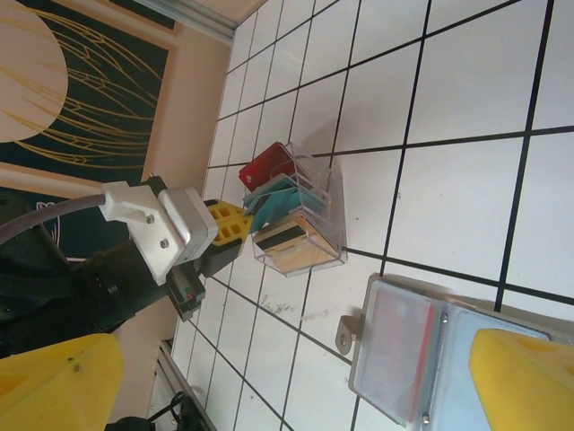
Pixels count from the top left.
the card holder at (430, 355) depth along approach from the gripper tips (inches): 4
